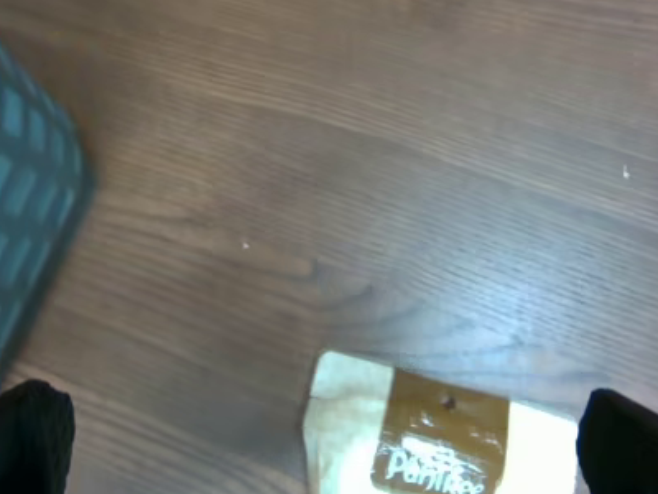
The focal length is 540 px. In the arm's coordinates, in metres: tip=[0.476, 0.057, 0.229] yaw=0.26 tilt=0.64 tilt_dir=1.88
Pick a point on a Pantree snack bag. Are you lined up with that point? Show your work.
Pantree snack bag: at (428, 450)
Spot straight below the gripper: (331, 348)
Gap right in the picture: about 0.053 m
Gap up in the picture: about -0.052 m
Picture right, in the arm's axes = (cos(yaw), sin(yaw)) = (cos(0.26), sin(0.26)) = (0.966, 0.257)
Picture up, in the arm's axes = (-sin(yaw), cos(yaw)) = (-0.257, 0.966)
Move = gap right * picture right + gap up * picture up = 0.053 * (0.966, 0.257) + (-0.052) * (-0.257, 0.966) = (0.065, -0.037) m
Goal = tip + move = (0.476, 0.057) + (0.065, -0.037) = (0.541, 0.020) m
Distance to move = sqrt(0.065^2 + (-0.037)^2) = 0.075 m
Lined up (within 0.02 m)? 0.075 >= 0.02, so no
